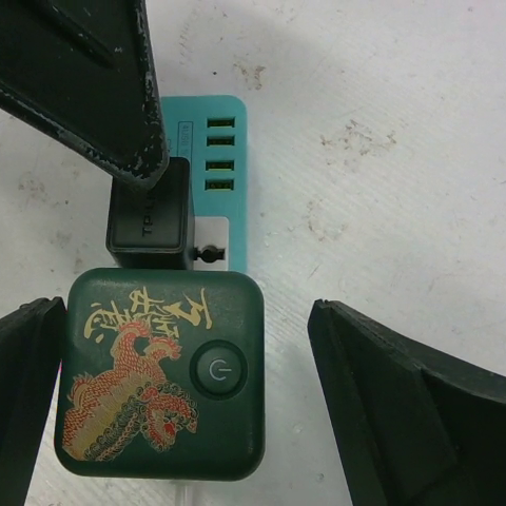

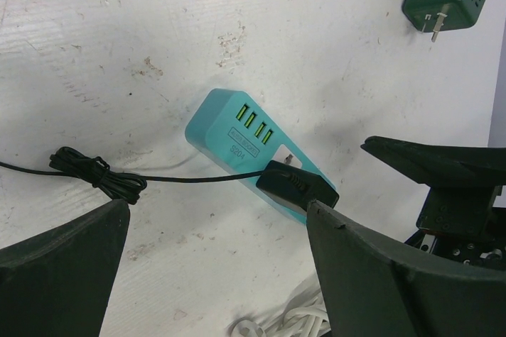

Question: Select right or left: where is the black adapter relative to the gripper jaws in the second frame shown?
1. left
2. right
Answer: 2.

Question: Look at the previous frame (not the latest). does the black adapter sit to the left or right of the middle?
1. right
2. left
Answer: 2.

